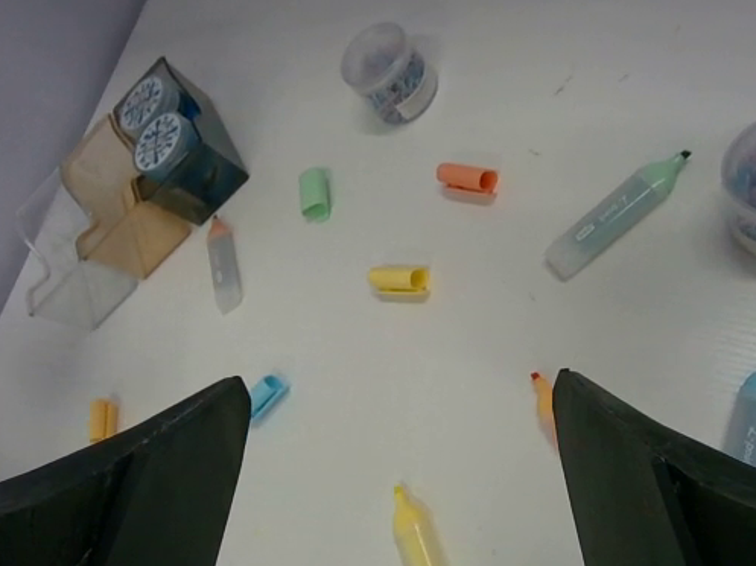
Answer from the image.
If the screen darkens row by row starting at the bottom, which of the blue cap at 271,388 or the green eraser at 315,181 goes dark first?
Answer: the blue cap
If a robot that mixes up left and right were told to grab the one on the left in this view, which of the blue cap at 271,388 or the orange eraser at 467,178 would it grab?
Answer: the orange eraser
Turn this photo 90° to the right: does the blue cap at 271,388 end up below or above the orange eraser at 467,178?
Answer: above
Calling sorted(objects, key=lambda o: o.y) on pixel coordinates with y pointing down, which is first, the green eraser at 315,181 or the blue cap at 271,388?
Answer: the green eraser
